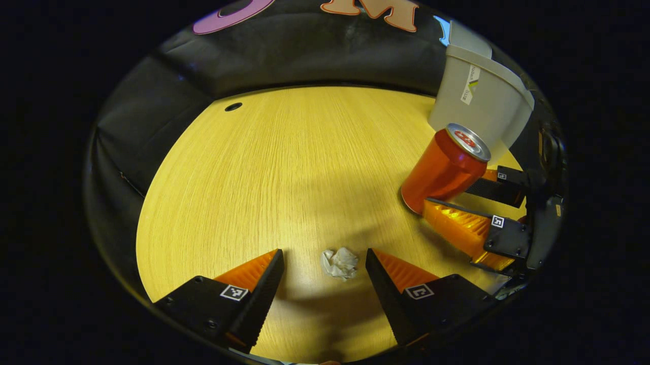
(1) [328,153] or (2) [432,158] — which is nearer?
(2) [432,158]

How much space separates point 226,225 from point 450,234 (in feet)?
0.77

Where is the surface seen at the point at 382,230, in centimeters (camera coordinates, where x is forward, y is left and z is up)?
(16.6, -6.4, -5.6)

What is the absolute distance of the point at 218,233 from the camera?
0.16m

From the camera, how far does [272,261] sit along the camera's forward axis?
0.12 metres

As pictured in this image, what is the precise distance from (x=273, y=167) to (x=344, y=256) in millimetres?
155

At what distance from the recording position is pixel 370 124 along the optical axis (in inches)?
10.88

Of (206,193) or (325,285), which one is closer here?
(325,285)

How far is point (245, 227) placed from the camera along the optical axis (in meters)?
0.16

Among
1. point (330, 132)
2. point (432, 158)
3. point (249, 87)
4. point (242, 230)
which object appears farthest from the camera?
point (249, 87)

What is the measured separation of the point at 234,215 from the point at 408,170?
24.4 cm

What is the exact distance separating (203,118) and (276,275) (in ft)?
1.47

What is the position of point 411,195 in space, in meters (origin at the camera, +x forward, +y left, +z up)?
(0.157, -0.094, -0.011)

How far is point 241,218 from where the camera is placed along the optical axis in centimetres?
17.0

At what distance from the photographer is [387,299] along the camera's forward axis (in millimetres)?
76

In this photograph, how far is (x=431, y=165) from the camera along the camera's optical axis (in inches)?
4.67

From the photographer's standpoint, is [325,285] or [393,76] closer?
[325,285]

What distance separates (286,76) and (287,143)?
0.29 metres

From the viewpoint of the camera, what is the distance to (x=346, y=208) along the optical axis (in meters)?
0.18

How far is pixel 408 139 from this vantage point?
25.6 centimetres

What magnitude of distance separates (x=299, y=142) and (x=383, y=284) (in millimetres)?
233

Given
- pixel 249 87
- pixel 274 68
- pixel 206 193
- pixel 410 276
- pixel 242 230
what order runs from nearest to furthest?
pixel 410 276
pixel 242 230
pixel 206 193
pixel 274 68
pixel 249 87

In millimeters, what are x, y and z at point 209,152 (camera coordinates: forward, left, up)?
(232, 204, 68)
